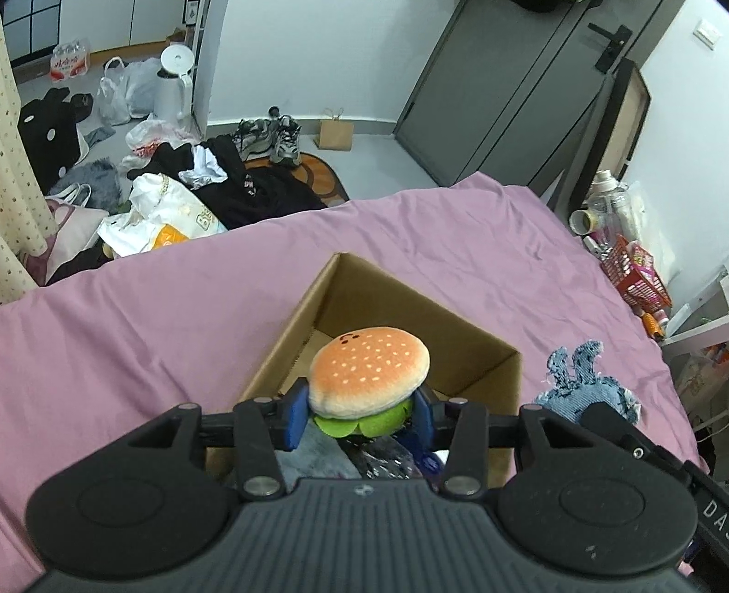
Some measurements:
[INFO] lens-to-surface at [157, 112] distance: 0.856 m
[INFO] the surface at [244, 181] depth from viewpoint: 0.769 m
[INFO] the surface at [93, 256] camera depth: 0.566 m
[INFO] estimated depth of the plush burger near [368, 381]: 0.123 m
